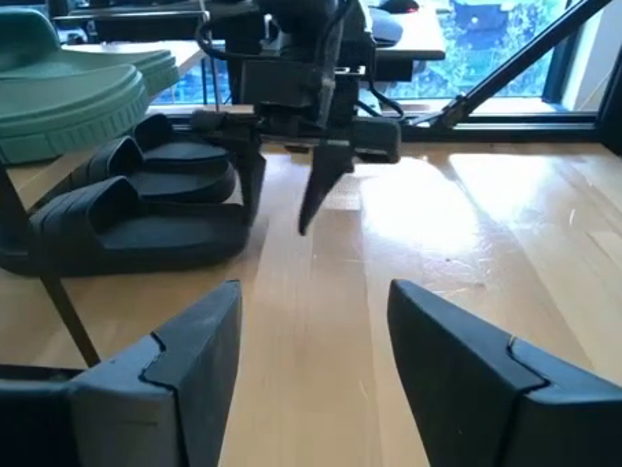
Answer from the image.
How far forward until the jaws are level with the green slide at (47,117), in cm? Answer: 13.0 cm
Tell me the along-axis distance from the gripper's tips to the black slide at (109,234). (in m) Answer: 0.285 m
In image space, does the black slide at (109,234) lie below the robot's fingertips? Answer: No
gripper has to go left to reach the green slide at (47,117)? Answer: Yes
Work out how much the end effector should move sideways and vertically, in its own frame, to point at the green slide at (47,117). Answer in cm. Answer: Left by 12.4 cm, up by 3.0 cm
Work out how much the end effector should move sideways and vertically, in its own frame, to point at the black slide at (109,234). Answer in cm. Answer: Left by 16.2 cm, down by 9.4 cm
